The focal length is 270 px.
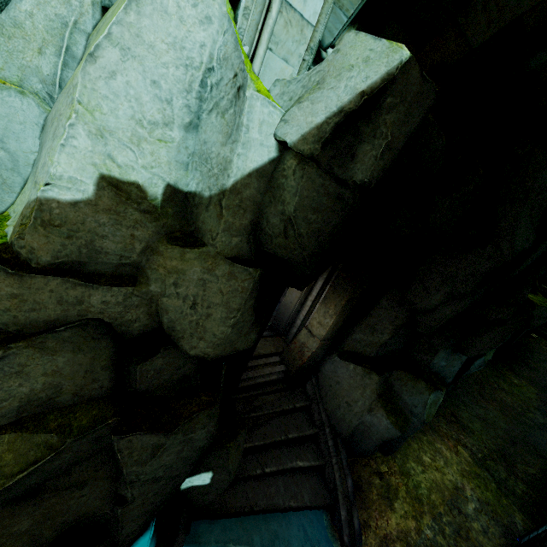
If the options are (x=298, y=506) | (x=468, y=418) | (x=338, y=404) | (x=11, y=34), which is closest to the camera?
(x=11, y=34)

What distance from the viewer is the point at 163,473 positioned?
3.96 meters

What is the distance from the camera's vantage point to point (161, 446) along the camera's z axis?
358 centimetres

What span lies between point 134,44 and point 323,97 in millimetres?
1722

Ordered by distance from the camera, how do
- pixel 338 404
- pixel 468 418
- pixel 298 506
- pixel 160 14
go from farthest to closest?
1. pixel 468 418
2. pixel 338 404
3. pixel 298 506
4. pixel 160 14

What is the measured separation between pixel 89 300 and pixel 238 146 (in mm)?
2261

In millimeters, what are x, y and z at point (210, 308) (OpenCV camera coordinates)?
(-788, 434, 3432)

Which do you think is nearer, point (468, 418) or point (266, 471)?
point (266, 471)

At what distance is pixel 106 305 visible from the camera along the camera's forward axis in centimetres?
303

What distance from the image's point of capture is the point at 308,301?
26.0 feet

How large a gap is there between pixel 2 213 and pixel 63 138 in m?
1.63

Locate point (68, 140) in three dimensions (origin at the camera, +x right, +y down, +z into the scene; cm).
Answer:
(-181, -117, 242)

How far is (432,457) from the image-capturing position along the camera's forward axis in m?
8.22

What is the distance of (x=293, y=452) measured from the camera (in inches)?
272

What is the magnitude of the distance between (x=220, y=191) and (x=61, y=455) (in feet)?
11.2

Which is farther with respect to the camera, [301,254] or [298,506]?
[298,506]

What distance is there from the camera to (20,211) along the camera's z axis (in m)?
2.97

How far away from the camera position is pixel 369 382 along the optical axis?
23.3 ft

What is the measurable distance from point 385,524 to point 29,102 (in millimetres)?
9999

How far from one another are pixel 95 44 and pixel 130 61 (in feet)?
0.87

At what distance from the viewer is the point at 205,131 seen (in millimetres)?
2928

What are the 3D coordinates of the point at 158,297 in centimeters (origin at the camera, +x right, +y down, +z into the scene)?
(-136, 28, 322)

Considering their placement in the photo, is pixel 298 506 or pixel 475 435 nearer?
pixel 298 506
